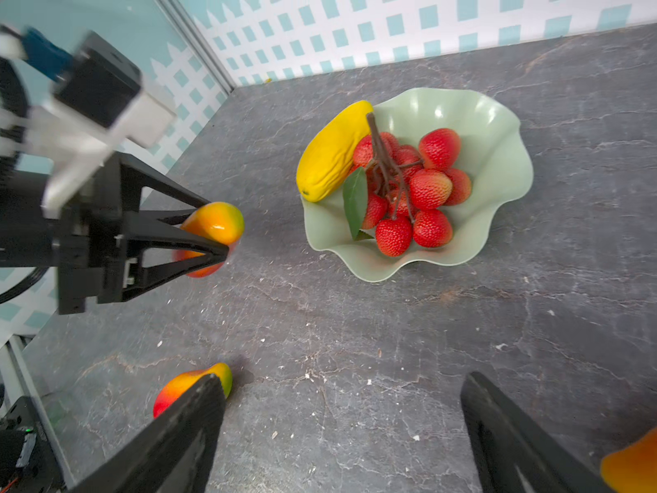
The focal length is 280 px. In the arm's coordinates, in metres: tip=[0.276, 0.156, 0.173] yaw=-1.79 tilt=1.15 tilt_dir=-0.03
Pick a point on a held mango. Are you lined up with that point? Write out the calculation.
Held mango: at (210, 226)
Where the gripper would land if lowered vertically: (424, 435)
Gap right in the picture ≈ -0.134 m
Gap up in the picture ≈ 0.132 m
Picture right, in the arm's axes = (cos(yaw), sin(yaw)) = (cos(-1.79), sin(-1.79)) = (-0.217, -0.976)
Picture up, in the arm's axes = (-sin(yaw), cos(yaw)) = (0.976, -0.217)
Move = gap right · picture right + gap up · picture up = -0.134 · (-0.217, -0.976) + 0.132 · (0.976, -0.217) = (0.158, 0.102) m
Goal = tip + move = (0.276, 0.156) + (0.158, 0.102) = (0.434, 0.258) m
Length of the move = √(0.158² + 0.102²) = 0.188 m
Lined up (within 0.02 m)? 0.188 ≥ 0.02, so no
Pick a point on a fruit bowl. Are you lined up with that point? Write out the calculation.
Fruit bowl: at (497, 162)
Where the gripper would land if lowered vertically: (424, 435)
Gap right in the picture ≈ 0.111 m
Gap up in the picture ≈ 0.198 m
Picture right, in the arm's axes = (cos(yaw), sin(yaw)) = (cos(-1.79), sin(-1.79)) = (-0.217, -0.976)
Picture up, in the arm's axes = (-sin(yaw), cos(yaw)) = (0.976, -0.217)
Move = gap right · picture right + gap up · picture up = 0.111 · (-0.217, -0.976) + 0.198 · (0.976, -0.217) = (0.169, -0.151) m
Goal = tip + move = (0.276, 0.156) + (0.169, -0.151) = (0.445, 0.005) m
Length of the move = √(0.169² + (-0.151)²) = 0.227 m
Lined up (within 0.02 m)? 0.227 ≥ 0.02, so no
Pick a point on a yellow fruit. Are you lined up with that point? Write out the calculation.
Yellow fruit: at (335, 157)
Where the gripper would land if lowered vertically: (424, 435)
Gap right in the picture ≈ -0.040 m
Gap up in the picture ≈ 0.224 m
Picture right, in the arm's axes = (cos(yaw), sin(yaw)) = (cos(-1.79), sin(-1.79)) = (-0.217, -0.976)
Picture up, in the arm's axes = (-sin(yaw), cos(yaw)) = (0.976, -0.217)
Move = gap right · picture right + gap up · picture up = -0.040 · (-0.217, -0.976) + 0.224 · (0.976, -0.217) = (0.227, -0.010) m
Goal = tip + move = (0.276, 0.156) + (0.227, -0.010) = (0.503, 0.146) m
Length of the move = √(0.227² + (-0.010)²) = 0.227 m
Lined up (within 0.02 m)? 0.227 ≥ 0.02, so no
